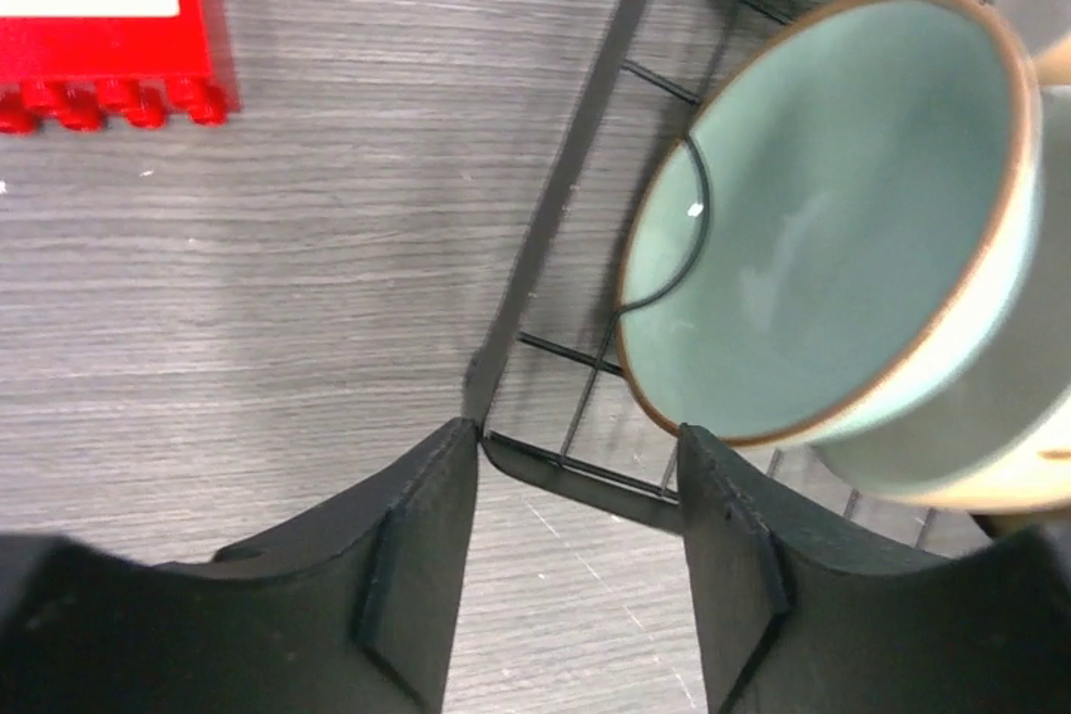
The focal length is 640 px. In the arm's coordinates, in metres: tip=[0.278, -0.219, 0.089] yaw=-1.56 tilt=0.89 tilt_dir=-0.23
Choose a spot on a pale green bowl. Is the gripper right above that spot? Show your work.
Pale green bowl: pixel (867, 133)
Spot straight below the gripper: (518, 410)
Gap right in the picture: about 0.073 m
Gap up in the picture: about 0.075 m
Picture right, in the arm's axes = (cos(yaw), sin(yaw)) = (cos(-1.56), sin(-1.56)) = (0.011, -1.000)
Picture up, in the arm's axes = (-sin(yaw), cos(yaw)) = (1.000, 0.011)
Move = gap right * picture right + gap up * picture up = 0.073 * (0.011, -1.000) + 0.075 * (1.000, 0.011) = (0.076, -0.072) m
Target = tip + move = (0.278, -0.219) + (0.076, -0.072) = (0.354, -0.291) m
Length of the move = sqrt(0.076^2 + (-0.072)^2) = 0.105 m
Lined up (within 0.02 m)? 0.105 >= 0.02, so no
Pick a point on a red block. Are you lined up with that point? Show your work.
Red block: pixel (75, 70)
Spot straight below the gripper: (518, 410)
Gap right in the picture: about -0.115 m
Gap up in the picture: about 0.087 m
Picture right, in the arm's axes = (cos(yaw), sin(yaw)) = (cos(-1.56), sin(-1.56)) = (0.011, -1.000)
Picture up, in the arm's axes = (-sin(yaw), cos(yaw)) = (1.000, 0.011)
Move = gap right * picture right + gap up * picture up = -0.115 * (0.011, -1.000) + 0.087 * (1.000, 0.011) = (0.086, 0.116) m
Target = tip + move = (0.278, -0.219) + (0.086, 0.116) = (0.364, -0.103) m
Length of the move = sqrt(0.086^2 + 0.116^2) = 0.144 m
Lined up (within 0.02 m)? 0.144 >= 0.02, so no
